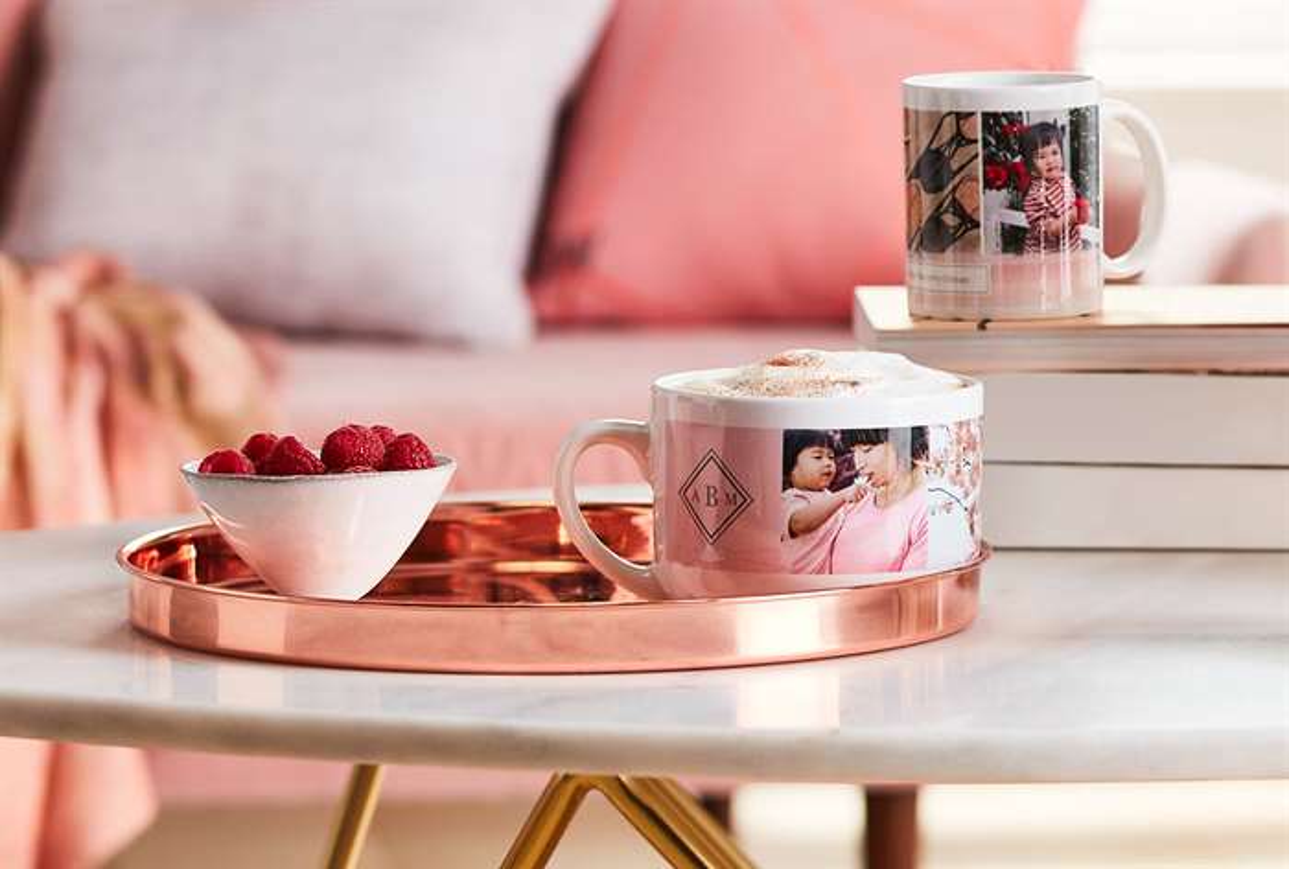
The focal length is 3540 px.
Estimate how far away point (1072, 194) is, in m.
1.481
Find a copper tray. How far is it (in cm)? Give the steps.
Position in the image: (514, 604)
Endpoints: (131, 597), (971, 619)
Span in pixels = sqrt((971 - 131)^2 + (619 - 597)^2) = 840 px
Actual span: about 30.0 cm
Distance = focal length * actual span / span in pixels = 3540 * 30.0 / 840 = 126.4 cm
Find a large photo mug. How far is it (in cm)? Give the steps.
Position in the image: (790, 486)
Endpoints: (558, 501), (978, 472)
Span in pixels = sqrt((978 - 558)^2 + (501 - 472)^2) = 421 px
Actual span: about 15.4 cm
Distance = focal length * actual span / span in pixels = 3540 * 15.4 / 421 = 129.5 cm
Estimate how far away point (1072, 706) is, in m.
1.195
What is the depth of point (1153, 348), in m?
1.497
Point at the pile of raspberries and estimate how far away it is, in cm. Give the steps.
Position in the image: (334, 453)
Endpoints: (201, 461), (429, 450)
Span in pixels = sqrt((429 - 201)^2 + (461 - 450)^2) = 228 px
Actual span: about 8.7 cm
Distance = focal length * actual span / span in pixels = 3540 * 8.7 / 228 = 135.1 cm
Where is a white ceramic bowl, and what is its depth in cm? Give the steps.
Position in the image: (321, 525)
Endpoints: (214, 521), (424, 521)
Span in pixels = 424 - 214 = 210 px
Actual span: about 8.0 cm
Distance = focal length * actual span / span in pixels = 3540 * 8.0 / 210 = 134.9 cm
